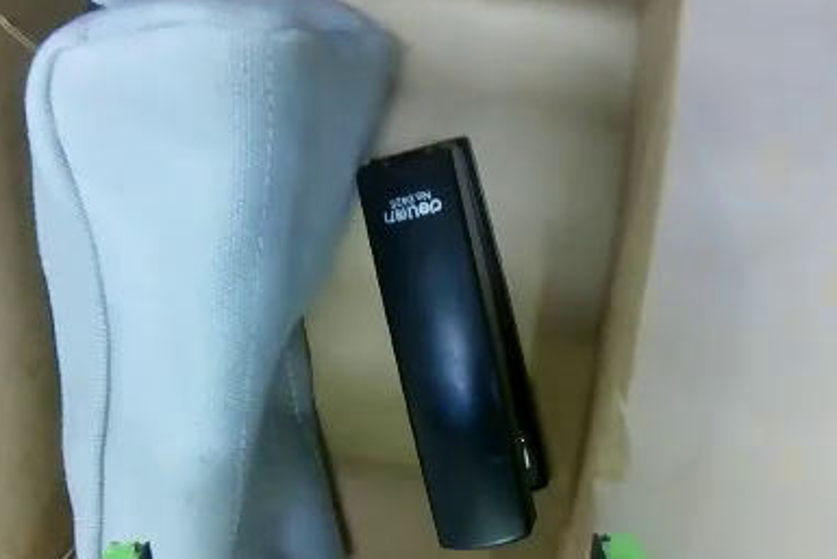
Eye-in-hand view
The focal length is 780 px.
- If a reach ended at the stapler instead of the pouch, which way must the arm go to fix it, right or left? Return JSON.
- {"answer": "left"}
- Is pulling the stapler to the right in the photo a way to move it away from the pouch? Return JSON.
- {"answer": "yes"}
